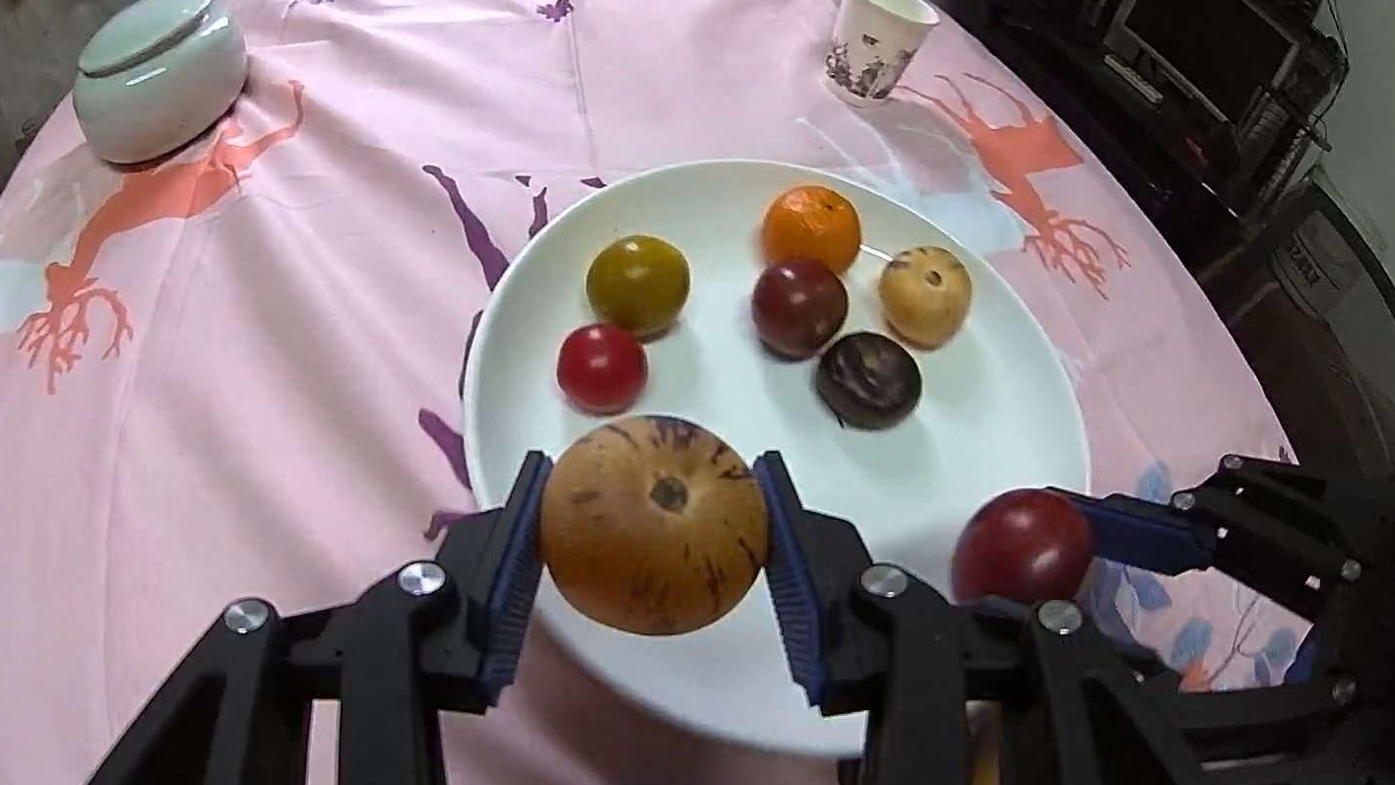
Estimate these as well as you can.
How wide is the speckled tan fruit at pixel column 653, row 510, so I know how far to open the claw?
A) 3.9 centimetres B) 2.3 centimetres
A)
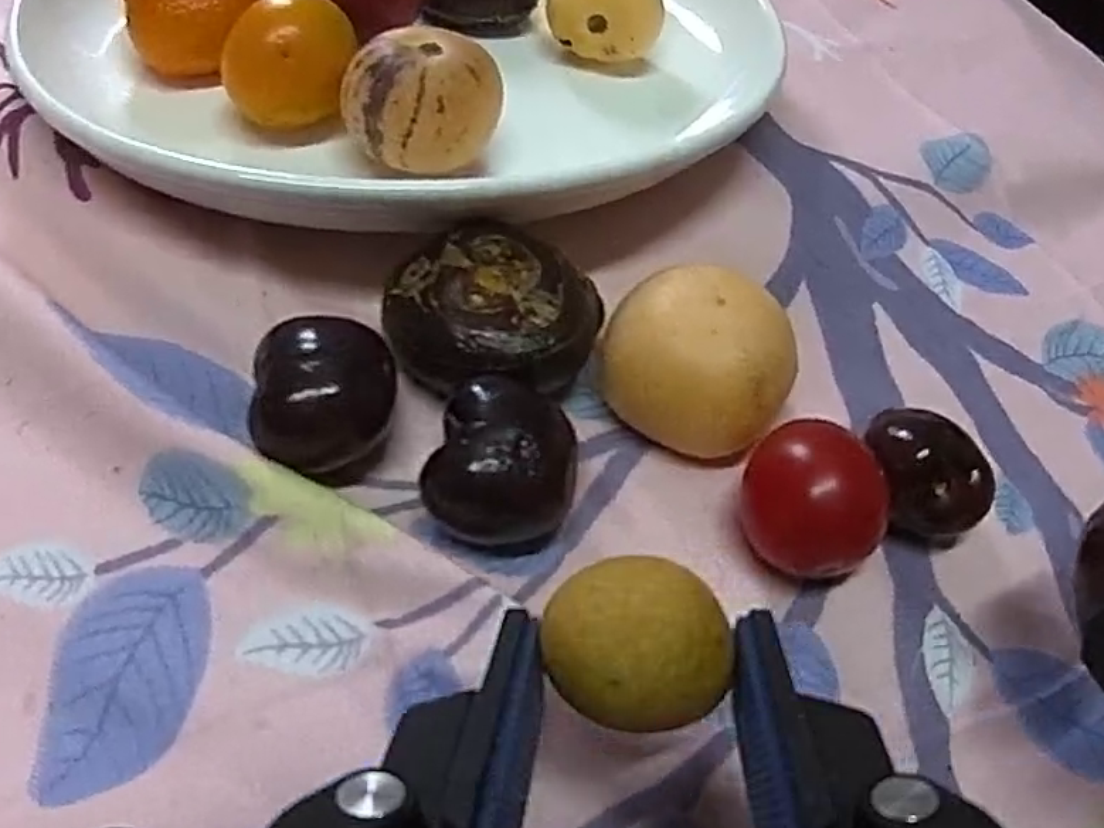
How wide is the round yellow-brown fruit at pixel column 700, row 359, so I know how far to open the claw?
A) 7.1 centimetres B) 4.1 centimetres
B)
